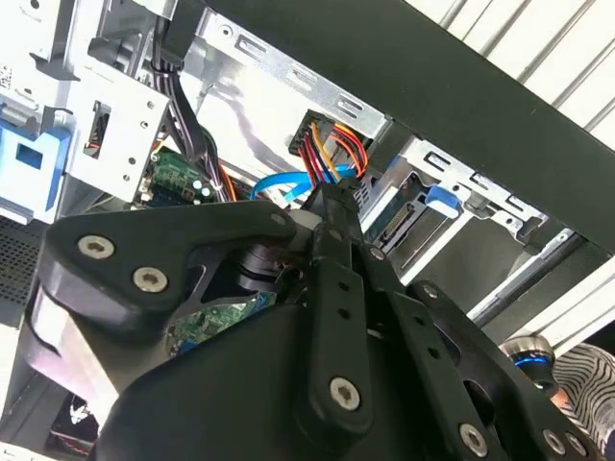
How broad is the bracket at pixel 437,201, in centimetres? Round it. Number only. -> 1
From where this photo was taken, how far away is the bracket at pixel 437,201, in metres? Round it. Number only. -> 0.18
